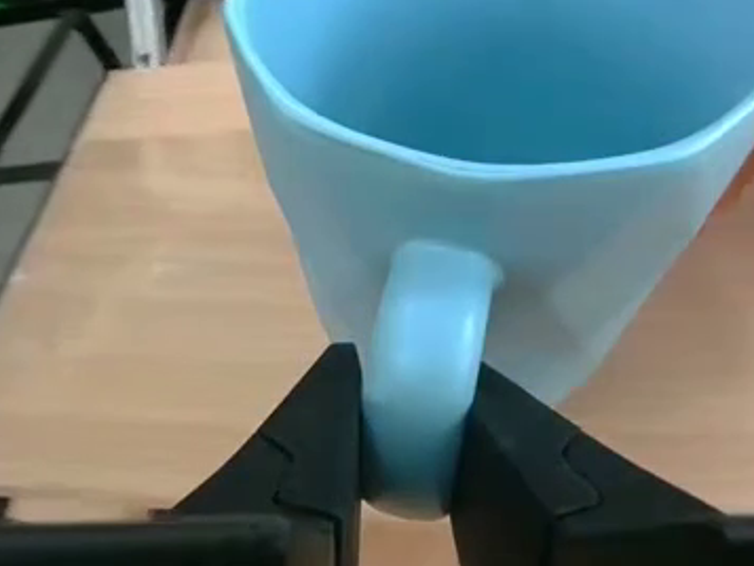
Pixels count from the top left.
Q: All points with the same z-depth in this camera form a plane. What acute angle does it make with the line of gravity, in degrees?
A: 55
